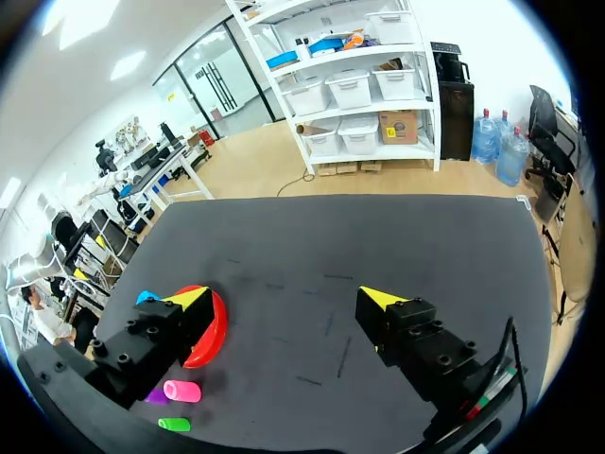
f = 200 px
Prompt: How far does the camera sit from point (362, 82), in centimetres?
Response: It's about 94.7 cm away.

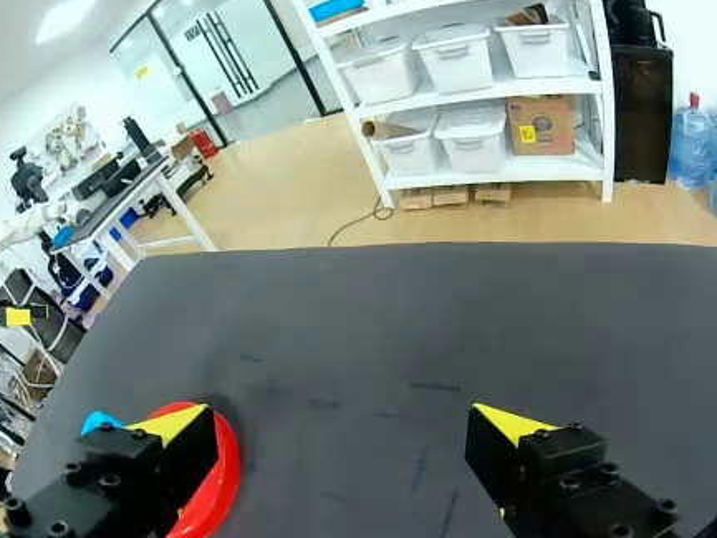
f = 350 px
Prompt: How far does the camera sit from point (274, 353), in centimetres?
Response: It's about 38.3 cm away.

